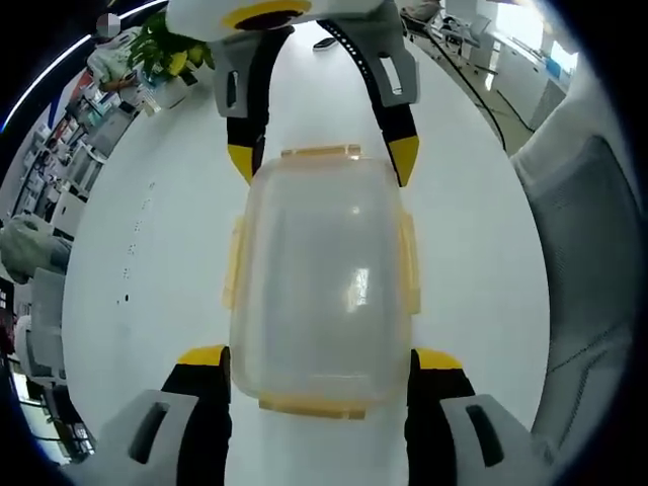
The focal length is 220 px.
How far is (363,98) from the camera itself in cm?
27.9

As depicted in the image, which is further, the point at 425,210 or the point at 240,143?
the point at 425,210

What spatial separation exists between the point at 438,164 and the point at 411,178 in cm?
4.7

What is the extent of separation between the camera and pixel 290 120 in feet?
0.93

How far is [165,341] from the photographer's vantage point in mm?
196

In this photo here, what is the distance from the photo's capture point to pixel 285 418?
0.15 metres

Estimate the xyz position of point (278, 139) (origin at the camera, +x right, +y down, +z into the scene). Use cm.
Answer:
(-6.0, -15.7, 27.0)

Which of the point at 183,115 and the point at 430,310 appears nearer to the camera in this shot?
the point at 430,310

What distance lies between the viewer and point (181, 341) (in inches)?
7.61

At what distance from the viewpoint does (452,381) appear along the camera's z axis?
0.06 meters

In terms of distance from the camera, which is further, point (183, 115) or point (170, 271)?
point (183, 115)

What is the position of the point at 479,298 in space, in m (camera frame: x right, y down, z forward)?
(0.151, 0.046, 0.160)

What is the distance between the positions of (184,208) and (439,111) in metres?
0.42

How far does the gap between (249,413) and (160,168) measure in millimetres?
448

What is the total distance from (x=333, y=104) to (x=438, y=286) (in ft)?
0.98

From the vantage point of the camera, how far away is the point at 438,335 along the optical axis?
6.20 inches

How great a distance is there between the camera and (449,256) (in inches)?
7.06
